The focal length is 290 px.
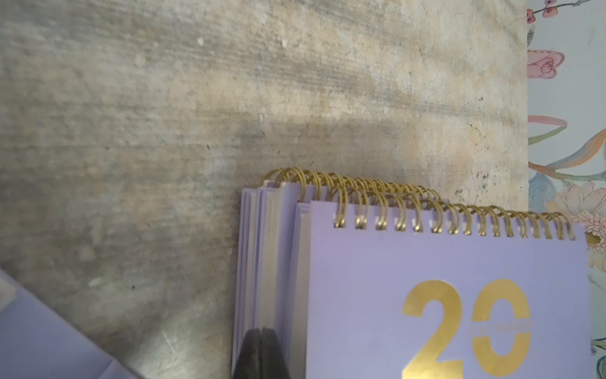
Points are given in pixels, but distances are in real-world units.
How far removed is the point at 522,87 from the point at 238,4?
51.8cm

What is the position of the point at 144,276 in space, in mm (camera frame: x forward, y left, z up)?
(94, 56, -28)

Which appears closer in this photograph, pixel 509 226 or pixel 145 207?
pixel 145 207

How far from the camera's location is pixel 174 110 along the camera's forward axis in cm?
10.1

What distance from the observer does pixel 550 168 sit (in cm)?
56.6

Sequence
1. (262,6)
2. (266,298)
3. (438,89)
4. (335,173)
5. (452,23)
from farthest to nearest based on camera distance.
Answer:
(452,23) > (438,89) > (335,173) > (262,6) > (266,298)

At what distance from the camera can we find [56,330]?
0.240 feet

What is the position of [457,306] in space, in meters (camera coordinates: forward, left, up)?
(0.128, -0.062, -0.045)

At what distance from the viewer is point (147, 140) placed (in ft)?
0.307

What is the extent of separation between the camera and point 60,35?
75 millimetres

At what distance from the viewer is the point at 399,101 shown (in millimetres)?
220

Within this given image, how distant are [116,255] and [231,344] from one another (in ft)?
0.199

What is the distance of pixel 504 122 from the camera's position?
0.418 metres

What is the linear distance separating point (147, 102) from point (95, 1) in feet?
0.104

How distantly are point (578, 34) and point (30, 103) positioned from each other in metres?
0.723

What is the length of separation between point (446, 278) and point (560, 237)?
8.4cm

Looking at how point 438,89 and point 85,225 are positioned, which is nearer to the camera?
point 85,225

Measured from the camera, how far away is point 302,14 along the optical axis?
147 millimetres

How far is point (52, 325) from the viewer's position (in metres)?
0.072

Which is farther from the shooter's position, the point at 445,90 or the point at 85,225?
the point at 445,90

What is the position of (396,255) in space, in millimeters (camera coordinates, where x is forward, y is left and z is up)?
(113, -34, -23)

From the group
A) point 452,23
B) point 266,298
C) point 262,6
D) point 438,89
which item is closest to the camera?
point 266,298

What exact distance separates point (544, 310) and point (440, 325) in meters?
0.064
